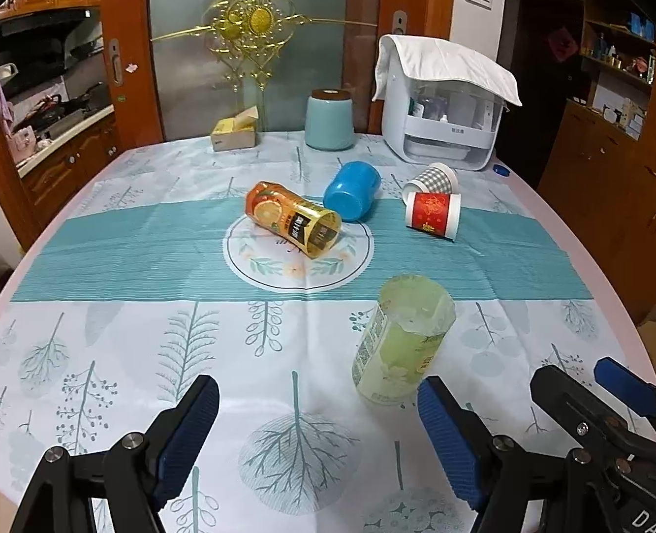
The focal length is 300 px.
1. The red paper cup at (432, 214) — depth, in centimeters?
40.1 cm.
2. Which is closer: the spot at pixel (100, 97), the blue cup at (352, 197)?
The blue cup at (352, 197).
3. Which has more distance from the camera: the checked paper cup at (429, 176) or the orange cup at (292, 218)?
The checked paper cup.
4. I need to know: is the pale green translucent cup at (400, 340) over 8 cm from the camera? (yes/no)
Yes.
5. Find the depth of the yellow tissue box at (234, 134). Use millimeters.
625 mm.
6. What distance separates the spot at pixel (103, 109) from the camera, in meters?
1.362 m.
